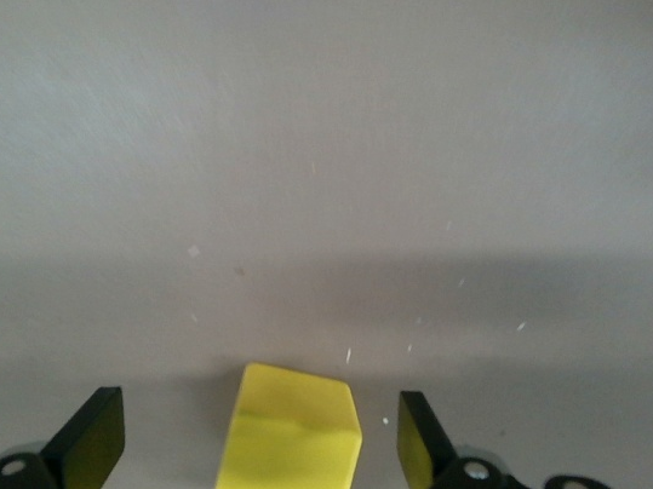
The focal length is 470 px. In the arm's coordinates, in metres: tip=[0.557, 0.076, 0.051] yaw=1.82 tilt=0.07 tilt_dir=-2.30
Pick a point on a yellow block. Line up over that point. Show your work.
Yellow block: at (295, 435)
Where the gripper would land: (277, 351)
Gap right in the picture ≈ 0.010 m
Gap up in the picture ≈ -0.016 m
Picture right, in the arm's axes = (cos(yaw), sin(yaw)) = (cos(1.82), sin(1.82)) = (-0.247, 0.969)
Picture up, in the arm's axes = (-sin(yaw), cos(yaw)) = (-0.969, -0.247)
Move = gap right · picture right + gap up · picture up = 0.010 · (-0.247, 0.969) + (-0.016) · (-0.969, -0.247) = (0.013, 0.014) m
Goal = tip + move = (0.557, 0.076) + (0.013, 0.014) = (0.570, 0.090) m
Length of the move = √(0.013² + 0.014²) = 0.019 m
Lined up before the move (within 0.02 m)? 0.019 < 0.02, so yes
